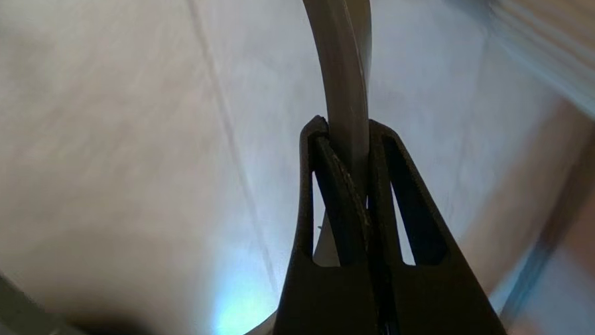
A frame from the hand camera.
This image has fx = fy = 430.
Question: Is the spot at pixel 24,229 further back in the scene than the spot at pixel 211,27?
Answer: yes

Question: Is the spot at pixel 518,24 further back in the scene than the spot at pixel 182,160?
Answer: no

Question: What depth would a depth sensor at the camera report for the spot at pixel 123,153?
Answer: 409 mm

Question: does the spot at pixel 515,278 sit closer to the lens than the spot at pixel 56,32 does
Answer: no

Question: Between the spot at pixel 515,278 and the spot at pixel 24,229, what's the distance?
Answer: 912 mm

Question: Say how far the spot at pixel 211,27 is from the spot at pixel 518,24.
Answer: 241 mm

